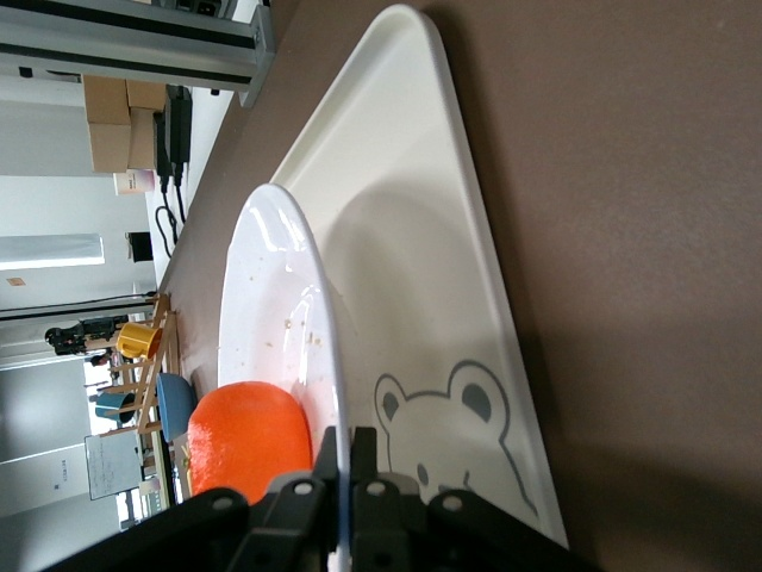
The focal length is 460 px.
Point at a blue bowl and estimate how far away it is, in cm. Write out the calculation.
Location: (175, 393)
Opposite edges: (175, 374), (181, 434)
Span in pixels = sqrt((181 - 175)**2 + (434 - 374)**2) = 60 px
Actual span ~ 11.4 cm
Distance = focal length * actual span / span in pixels = 460 * 11.4 / 60 = 87.4 cm
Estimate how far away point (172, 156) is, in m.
0.746
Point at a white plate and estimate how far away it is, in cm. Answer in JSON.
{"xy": [276, 316], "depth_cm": 27.3}
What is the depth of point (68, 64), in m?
0.303
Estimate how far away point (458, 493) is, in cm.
11.2
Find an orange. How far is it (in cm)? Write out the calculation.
Location: (247, 428)
Opposite edges: (188, 447), (308, 438)
Span in pixels = sqrt((308 - 188)**2 + (447 - 438)**2) = 120 px
Actual span ~ 5.7 cm
Distance = focal length * actual span / span in pixels = 460 * 5.7 / 120 = 21.9 cm
